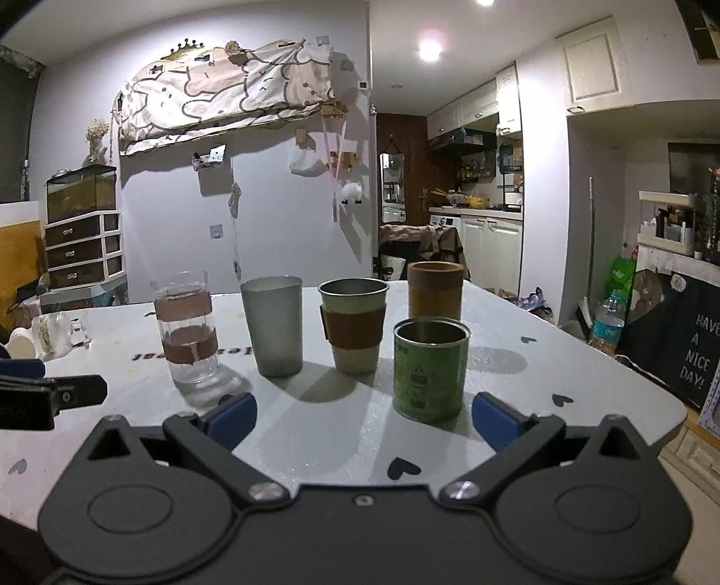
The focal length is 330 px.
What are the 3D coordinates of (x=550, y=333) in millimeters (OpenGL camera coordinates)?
(303, -36, -497)

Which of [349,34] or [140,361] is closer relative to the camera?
[140,361]

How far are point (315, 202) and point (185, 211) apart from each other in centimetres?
56.0

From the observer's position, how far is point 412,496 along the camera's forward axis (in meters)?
0.055

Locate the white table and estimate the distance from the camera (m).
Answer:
(562, 360), 0.405 m

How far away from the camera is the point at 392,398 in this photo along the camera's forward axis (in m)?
0.350

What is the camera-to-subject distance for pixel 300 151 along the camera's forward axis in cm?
123.1

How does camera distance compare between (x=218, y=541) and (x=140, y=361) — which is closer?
(x=218, y=541)

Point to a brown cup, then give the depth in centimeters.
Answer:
(435,291), 39.7 centimeters

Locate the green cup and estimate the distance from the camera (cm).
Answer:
(428, 369), 28.8 cm

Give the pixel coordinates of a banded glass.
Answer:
(188,327)

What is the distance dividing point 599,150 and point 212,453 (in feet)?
6.923

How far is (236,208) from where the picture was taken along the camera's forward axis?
125.3cm

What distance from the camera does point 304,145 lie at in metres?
1.225

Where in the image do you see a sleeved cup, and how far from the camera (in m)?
(353,324), 0.373 m

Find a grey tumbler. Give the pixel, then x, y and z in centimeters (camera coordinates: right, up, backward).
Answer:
[273, 324], at (-10.8, -1.4, -37.1)

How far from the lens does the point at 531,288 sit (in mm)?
1888

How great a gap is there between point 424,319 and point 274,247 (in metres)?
1.122

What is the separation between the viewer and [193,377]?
0.370m

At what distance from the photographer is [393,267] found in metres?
1.493

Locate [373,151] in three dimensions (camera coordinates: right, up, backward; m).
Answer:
(0.023, 0.691, -1.324)

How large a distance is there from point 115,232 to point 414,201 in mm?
2963

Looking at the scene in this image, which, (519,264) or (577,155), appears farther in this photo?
(519,264)
